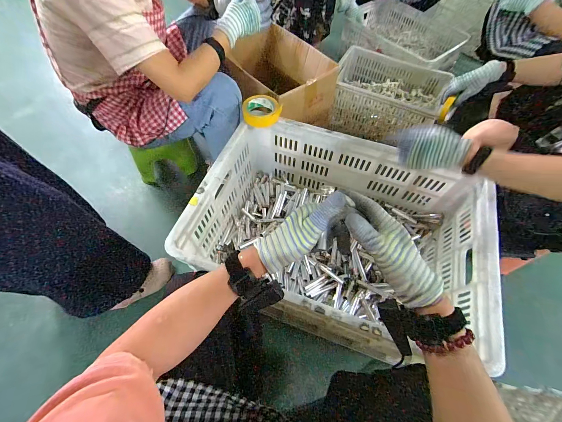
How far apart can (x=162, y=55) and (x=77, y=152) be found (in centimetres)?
81.3

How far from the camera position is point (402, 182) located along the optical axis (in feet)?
2.467

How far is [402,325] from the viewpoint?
14.08 inches

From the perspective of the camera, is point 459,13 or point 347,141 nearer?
point 347,141

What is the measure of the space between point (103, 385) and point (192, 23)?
1.058m

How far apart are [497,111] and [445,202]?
429 mm

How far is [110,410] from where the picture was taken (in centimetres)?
25.4

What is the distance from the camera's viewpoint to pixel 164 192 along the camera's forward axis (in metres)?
1.094

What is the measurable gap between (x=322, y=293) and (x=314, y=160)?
404 mm

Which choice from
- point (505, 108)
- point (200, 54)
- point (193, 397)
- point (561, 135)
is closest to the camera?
point (193, 397)

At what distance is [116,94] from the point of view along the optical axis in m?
0.754

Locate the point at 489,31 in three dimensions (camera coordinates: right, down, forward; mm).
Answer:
(875, -751, 1072)

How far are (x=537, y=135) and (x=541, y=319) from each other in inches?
34.19

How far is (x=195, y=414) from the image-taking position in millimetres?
395

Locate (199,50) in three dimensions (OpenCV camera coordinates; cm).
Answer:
(-20.5, -40.1, 64.1)

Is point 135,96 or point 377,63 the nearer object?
point 135,96

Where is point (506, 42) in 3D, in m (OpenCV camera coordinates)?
(0.911, -0.678, 1.032)

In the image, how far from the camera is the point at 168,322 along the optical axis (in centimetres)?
34.0

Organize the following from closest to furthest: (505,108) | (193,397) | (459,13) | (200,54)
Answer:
(193,397), (200,54), (505,108), (459,13)

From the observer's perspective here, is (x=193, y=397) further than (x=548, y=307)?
No

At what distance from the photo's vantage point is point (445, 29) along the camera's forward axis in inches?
62.85

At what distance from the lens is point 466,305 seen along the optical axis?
55.0 cm

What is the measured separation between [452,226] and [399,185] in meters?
0.179
